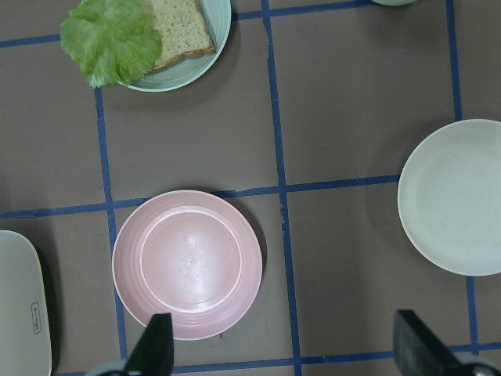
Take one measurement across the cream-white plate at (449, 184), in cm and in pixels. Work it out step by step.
Physical size ≈ 18.8 cm
Opposite edges: (449, 124), (449, 270)
Apparent size = 270 - 124 = 146 px
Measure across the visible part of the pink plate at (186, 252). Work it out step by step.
Physical size ≈ 20.1 cm
Opposite edges: (117, 235), (256, 292)
Apparent size = sqrt((256 - 117)^2 + (292 - 235)^2) = 150 px
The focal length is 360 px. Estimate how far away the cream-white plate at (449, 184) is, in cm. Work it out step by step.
Distance from the camera = focal length * physical size / apparent size = 360 * 18.8 / 146 = 46.4 cm
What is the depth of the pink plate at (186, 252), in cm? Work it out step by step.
Distance from the camera = focal length * physical size / apparent size = 360 * 20.1 / 150 = 48.2 cm
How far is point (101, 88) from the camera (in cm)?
50.7
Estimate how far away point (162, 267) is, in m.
0.51
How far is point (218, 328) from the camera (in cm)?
49.2
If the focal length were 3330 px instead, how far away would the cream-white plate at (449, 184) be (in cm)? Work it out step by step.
Distance from the camera = focal length * physical size / apparent size = 3330 * 18.8 / 146 = 428.8 cm
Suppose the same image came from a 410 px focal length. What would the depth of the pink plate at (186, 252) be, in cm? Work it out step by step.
Distance from the camera = focal length * physical size / apparent size = 410 * 20.1 / 150 = 54.9 cm
